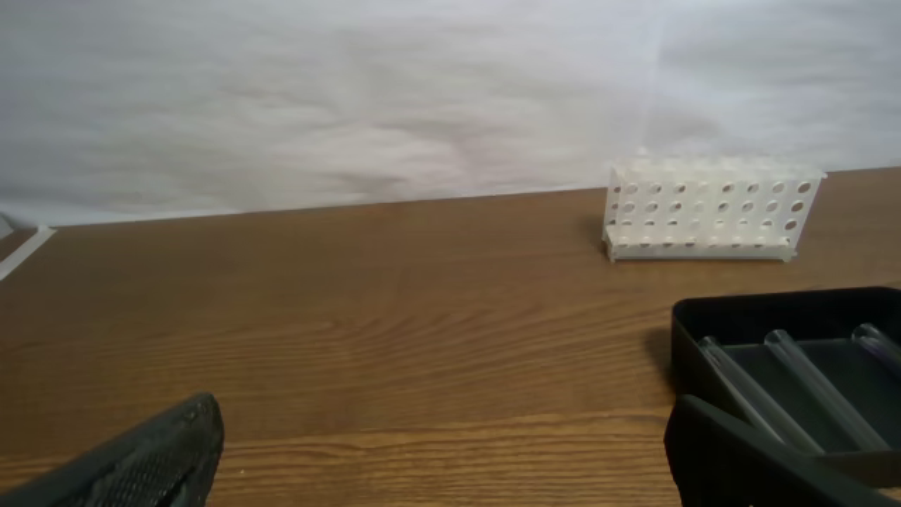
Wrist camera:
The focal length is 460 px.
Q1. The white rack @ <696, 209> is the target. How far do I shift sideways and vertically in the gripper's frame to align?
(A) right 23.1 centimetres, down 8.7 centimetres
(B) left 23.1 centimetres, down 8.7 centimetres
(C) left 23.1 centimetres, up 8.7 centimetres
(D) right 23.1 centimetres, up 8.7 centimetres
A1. A

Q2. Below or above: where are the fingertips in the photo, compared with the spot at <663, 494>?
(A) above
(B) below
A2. A

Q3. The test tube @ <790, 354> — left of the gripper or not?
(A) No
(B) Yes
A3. A

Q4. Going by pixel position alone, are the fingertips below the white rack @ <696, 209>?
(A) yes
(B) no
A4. A

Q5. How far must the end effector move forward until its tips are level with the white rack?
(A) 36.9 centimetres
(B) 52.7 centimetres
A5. A

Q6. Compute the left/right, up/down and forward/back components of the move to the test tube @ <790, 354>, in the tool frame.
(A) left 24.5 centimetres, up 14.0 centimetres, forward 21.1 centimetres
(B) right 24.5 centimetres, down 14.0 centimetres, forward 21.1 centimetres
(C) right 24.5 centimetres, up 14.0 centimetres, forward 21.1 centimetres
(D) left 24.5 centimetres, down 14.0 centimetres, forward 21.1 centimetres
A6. B

